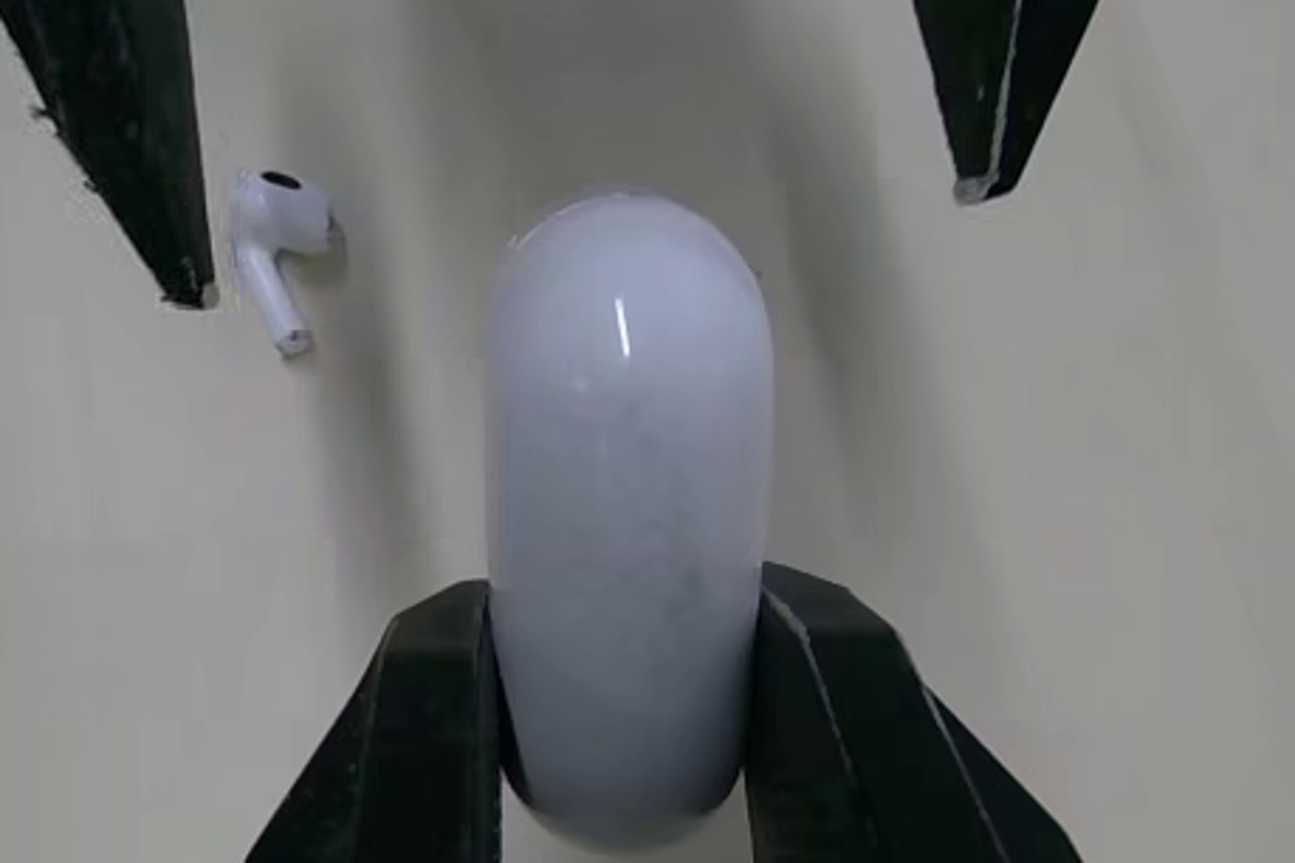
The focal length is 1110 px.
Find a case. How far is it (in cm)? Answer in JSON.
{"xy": [627, 466], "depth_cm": 7.6}
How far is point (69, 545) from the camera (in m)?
0.173
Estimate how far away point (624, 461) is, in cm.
7.6
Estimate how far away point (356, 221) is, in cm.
18.8
